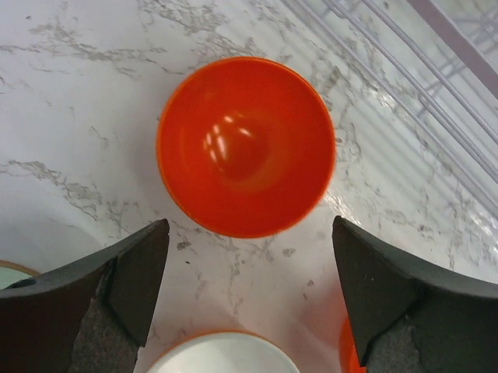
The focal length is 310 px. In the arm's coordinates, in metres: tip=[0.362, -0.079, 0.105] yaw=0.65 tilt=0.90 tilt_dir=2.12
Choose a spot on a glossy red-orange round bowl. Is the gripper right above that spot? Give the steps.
Glossy red-orange round bowl: pixel (246, 147)
Going straight down, the gripper lands at: (240, 217)
Offset right in the image: about 0.006 m
Offset up in the image: about 0.049 m
Image right, in the arm's axes = (cos(yaw), sin(yaw)) = (cos(0.65), sin(0.65)) = (0.796, 0.605)
Image up, in the arm's axes = (-sin(yaw), cos(yaw)) = (-0.605, 0.796)
Move = offset right * image right + offset up * image up = 0.006 * (0.796, 0.605) + 0.049 * (-0.605, 0.796) = (-0.025, 0.043) m
New position = tip + move = (0.362, -0.079) + (-0.025, 0.043) = (0.337, -0.036) m
Length of the move = sqrt((-0.025)^2 + 0.043^2) = 0.050 m
Lined up (within 0.02 m)? 0.050 >= 0.02, so no
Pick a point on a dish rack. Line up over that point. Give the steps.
Dish rack: pixel (443, 62)
Going straight down, the gripper lands at: (240, 217)
Offset right in the image: about 0.191 m
Offset up in the image: about 0.135 m
Image right, in the arm's axes = (cos(yaw), sin(yaw)) = (cos(0.65), sin(0.65)) = (0.796, 0.605)
Image up, in the arm's axes = (-sin(yaw), cos(yaw)) = (-0.605, 0.796)
Move = offset right * image right + offset up * image up = 0.191 * (0.796, 0.605) + 0.135 * (-0.605, 0.796) = (0.070, 0.223) m
New position = tip + move = (0.362, -0.079) + (0.070, 0.223) = (0.432, 0.144) m
Length of the move = sqrt(0.070^2 + 0.223^2) = 0.234 m
Already lined up (within 0.02 m)? 0.234 >= 0.02, so no
